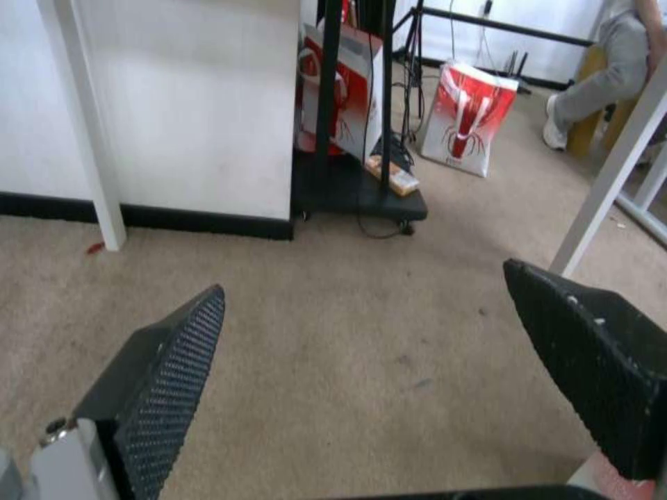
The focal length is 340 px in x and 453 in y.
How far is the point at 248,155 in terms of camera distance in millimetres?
835

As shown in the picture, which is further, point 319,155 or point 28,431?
point 319,155

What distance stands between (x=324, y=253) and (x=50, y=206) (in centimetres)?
70.3

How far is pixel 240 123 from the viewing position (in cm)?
79.6

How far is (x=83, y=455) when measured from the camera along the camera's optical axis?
63 millimetres

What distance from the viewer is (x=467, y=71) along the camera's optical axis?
134.6 centimetres

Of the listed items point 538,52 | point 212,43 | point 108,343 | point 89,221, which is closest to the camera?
point 108,343

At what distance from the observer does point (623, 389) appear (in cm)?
7.2

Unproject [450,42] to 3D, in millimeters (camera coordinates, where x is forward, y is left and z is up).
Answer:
(2720, -926, 1301)

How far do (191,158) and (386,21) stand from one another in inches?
22.55

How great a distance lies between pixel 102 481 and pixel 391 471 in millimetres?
584

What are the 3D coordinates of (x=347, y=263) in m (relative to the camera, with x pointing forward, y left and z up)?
(0.928, -0.032, -0.016)

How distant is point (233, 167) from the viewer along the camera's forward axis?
33.24 inches

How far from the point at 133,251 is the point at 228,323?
0.31m

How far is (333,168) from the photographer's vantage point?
1.10 metres

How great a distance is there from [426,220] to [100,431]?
3.733 ft

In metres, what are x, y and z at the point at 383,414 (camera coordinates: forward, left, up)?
(0.648, -0.092, -0.228)

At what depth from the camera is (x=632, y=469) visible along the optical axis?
0.07 m

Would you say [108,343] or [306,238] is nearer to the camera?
[108,343]

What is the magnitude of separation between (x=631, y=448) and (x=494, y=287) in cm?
97.7

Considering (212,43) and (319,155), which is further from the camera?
(319,155)

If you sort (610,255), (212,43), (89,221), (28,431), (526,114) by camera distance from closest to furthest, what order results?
(28,431) → (212,43) → (89,221) → (610,255) → (526,114)

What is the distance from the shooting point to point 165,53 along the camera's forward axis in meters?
0.71
